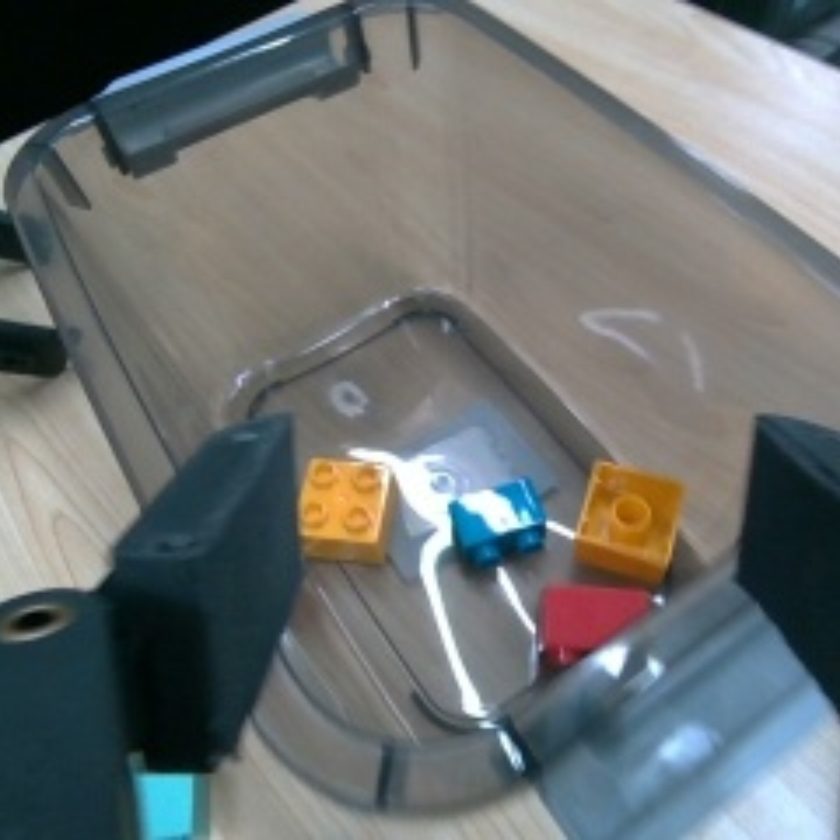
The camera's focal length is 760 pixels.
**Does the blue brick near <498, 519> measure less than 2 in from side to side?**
Yep

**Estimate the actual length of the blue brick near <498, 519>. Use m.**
Around 0.035 m

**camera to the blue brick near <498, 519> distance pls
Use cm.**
Around 27.1 cm

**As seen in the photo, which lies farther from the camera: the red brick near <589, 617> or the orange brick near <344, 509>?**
The orange brick

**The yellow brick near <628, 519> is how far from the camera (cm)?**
Around 26.5 cm

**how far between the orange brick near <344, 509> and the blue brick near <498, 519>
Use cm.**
Around 5.5 cm

